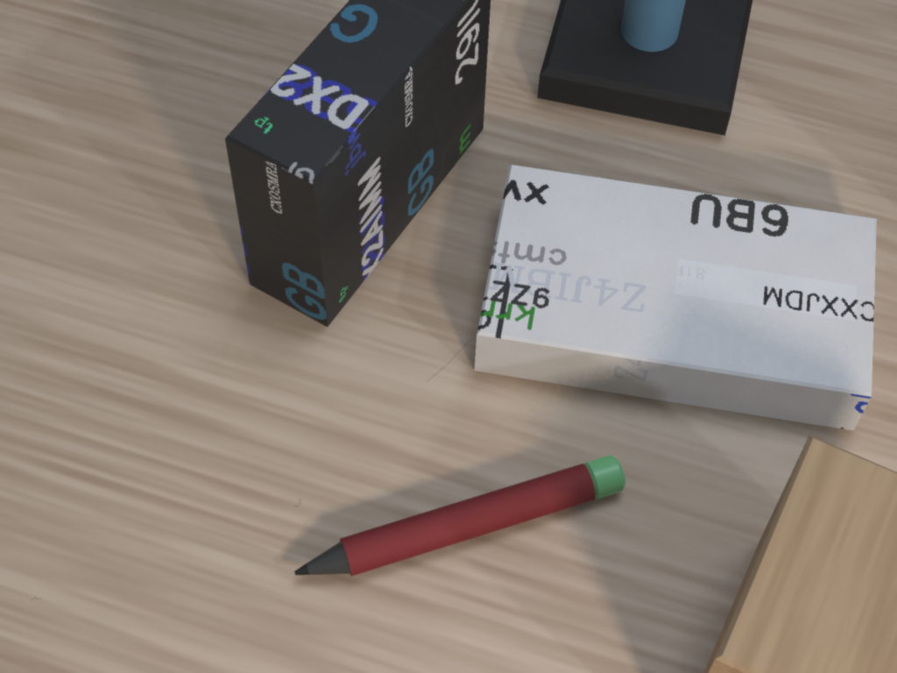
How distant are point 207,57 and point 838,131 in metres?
0.20

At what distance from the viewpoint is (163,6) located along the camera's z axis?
19.86 inches

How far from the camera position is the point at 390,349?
436mm

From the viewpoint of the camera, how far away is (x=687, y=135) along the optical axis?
18.88 inches

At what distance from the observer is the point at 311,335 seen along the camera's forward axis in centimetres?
43.8

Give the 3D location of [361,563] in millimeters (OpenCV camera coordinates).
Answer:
(-23, 59, 393)

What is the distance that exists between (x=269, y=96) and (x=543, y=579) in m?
0.15

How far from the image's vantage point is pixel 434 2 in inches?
16.28

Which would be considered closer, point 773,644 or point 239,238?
point 773,644

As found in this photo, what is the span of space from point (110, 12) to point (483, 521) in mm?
223

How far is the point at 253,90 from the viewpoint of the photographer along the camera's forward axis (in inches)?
19.13

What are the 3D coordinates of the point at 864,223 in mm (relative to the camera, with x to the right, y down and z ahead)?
(120, -33, 437)

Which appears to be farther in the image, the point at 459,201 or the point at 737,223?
the point at 459,201

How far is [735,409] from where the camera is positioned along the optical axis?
42.5cm

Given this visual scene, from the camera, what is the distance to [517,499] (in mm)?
401

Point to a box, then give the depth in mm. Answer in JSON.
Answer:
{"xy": [356, 144], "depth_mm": 393}

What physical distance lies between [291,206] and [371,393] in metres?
0.06

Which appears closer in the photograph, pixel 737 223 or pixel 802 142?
pixel 737 223
